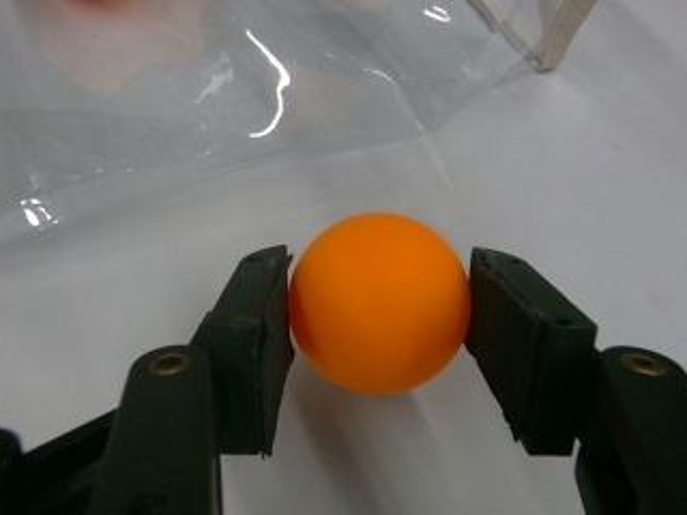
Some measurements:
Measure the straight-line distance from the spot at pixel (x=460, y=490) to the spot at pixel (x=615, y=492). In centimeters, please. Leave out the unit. 6.5
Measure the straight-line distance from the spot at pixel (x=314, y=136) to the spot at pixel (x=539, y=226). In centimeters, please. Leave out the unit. 8.3
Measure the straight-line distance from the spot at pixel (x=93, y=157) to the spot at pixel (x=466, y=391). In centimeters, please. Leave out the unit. 13.4
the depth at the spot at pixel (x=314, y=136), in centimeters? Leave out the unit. 16.2
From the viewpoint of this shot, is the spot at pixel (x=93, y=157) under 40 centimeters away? Yes
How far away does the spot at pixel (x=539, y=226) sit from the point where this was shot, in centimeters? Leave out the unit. 15.9
